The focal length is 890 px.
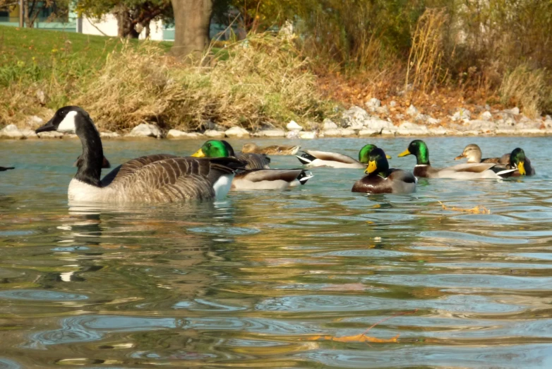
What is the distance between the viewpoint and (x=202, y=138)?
2084 centimetres

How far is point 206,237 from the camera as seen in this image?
669 cm

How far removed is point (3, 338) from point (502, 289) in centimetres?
246

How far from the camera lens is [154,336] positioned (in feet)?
11.4

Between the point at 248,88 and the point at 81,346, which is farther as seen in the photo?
the point at 248,88

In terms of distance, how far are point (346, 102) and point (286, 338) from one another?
2269 cm

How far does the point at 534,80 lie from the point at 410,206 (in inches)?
770

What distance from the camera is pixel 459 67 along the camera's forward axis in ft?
95.2

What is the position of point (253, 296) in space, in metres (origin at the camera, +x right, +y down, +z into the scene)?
(-0.11, 0.54, 4.32)

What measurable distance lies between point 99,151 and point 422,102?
60.4 feet

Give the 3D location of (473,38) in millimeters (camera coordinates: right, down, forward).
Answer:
(6540, -4832, 29594)

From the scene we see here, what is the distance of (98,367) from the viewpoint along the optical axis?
306cm

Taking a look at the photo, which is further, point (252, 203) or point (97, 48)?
point (97, 48)

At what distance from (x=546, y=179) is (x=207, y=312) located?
9620 millimetres

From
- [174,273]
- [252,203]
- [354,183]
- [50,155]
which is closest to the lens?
[174,273]

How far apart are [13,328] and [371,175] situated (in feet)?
24.4

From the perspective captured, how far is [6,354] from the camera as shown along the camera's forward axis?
3.22 meters

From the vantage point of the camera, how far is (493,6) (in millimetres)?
29281

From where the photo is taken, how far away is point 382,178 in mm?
10641

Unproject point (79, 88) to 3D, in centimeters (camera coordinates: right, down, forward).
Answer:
(-478, -234, 2169)

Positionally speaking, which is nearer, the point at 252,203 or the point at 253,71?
the point at 252,203

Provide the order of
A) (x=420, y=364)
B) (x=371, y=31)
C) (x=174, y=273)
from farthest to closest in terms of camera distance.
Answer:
(x=371, y=31), (x=174, y=273), (x=420, y=364)

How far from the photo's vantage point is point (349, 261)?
5523 mm
